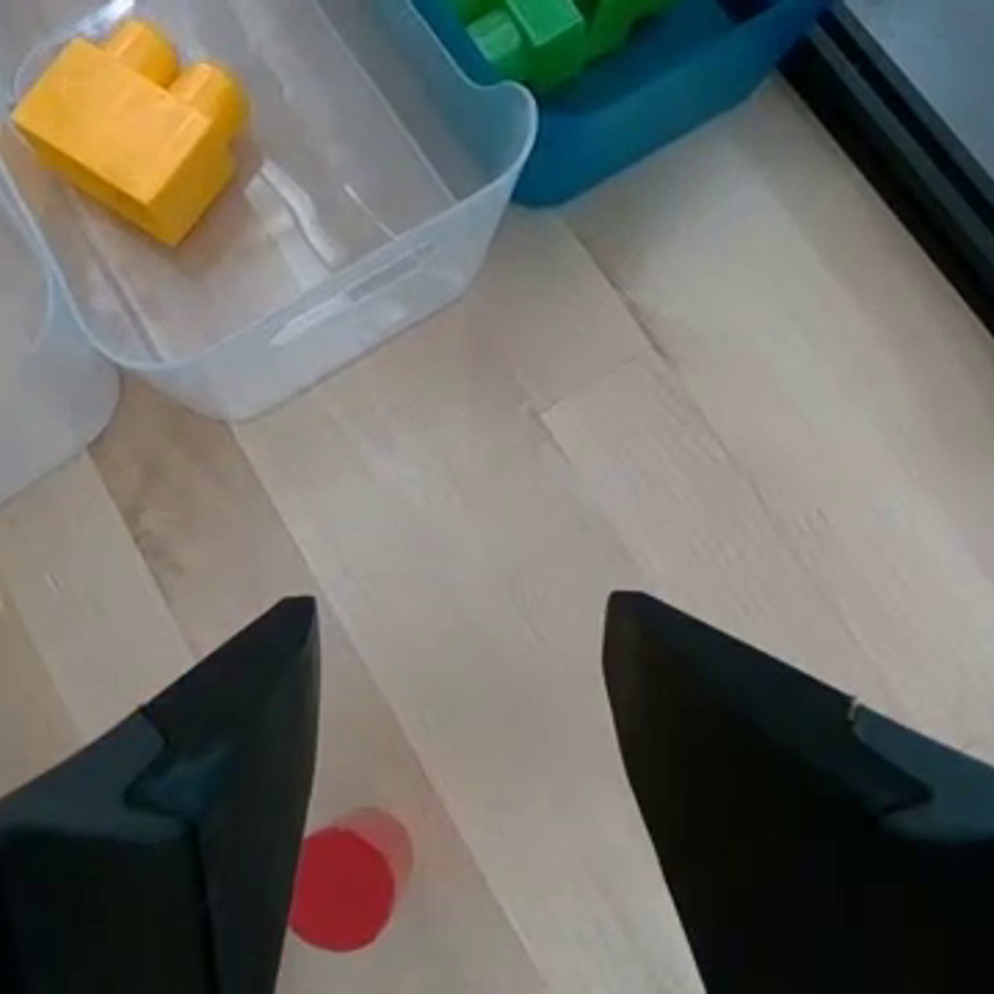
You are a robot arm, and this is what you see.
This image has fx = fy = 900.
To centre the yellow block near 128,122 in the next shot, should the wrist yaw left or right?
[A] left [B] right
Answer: A
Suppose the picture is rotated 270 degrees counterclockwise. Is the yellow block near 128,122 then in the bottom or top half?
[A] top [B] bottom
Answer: A
